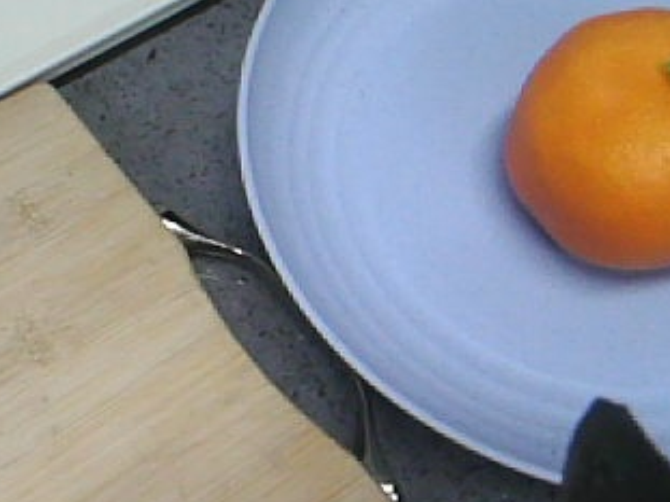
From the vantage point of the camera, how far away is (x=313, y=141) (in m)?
0.34

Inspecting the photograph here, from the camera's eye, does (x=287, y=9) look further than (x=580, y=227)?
Yes

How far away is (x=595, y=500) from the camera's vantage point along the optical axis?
0.10 metres

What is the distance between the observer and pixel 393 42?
0.37 meters

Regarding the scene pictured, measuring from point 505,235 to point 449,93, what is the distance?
0.190ft

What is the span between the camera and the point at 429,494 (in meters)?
0.29

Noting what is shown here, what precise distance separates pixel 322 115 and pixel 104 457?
0.14 metres

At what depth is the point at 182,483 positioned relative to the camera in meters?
0.27

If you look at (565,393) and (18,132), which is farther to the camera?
(18,132)

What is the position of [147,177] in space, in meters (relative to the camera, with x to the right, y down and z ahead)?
(-0.061, -0.024, 0.339)

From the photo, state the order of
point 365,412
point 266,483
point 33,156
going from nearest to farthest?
point 266,483 < point 365,412 < point 33,156

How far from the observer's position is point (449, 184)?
1.131 ft

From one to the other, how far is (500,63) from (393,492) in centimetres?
16.1

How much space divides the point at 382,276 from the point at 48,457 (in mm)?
113

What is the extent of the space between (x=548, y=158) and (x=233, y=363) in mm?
105

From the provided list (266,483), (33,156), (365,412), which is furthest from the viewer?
(33,156)

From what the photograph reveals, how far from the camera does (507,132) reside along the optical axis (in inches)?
14.09

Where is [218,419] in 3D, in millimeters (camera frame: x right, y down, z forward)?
(-31, 45, 282)

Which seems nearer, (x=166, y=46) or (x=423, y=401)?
(x=423, y=401)

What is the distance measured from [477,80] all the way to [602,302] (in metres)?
0.09

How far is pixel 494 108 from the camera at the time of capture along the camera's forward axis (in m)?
0.36

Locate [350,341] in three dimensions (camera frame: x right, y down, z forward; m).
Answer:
(0.004, 0.024, 0.284)

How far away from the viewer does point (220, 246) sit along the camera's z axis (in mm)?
322
